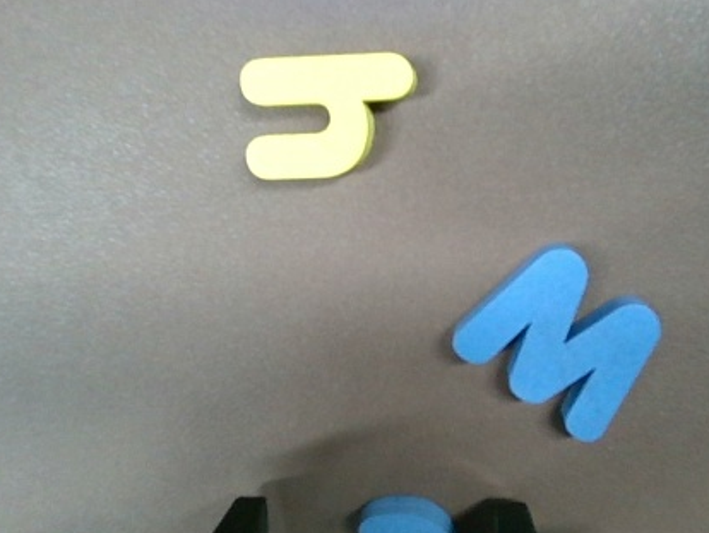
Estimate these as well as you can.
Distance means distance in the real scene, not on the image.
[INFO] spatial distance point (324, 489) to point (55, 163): 9 centimetres
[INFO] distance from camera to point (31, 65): 15 centimetres
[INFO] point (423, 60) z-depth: 14 centimetres
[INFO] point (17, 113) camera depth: 15 centimetres
